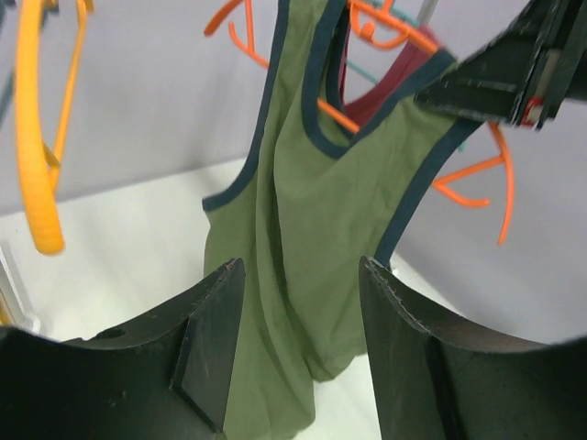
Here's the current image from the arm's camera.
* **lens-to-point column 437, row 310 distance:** 90 mm
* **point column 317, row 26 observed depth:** 325 mm
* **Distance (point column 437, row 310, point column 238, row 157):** 915 mm
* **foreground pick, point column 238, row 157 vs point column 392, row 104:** point column 392, row 104
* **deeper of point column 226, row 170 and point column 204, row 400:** point column 226, row 170
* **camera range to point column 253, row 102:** 869 mm
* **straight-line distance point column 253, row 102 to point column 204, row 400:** 851 mm
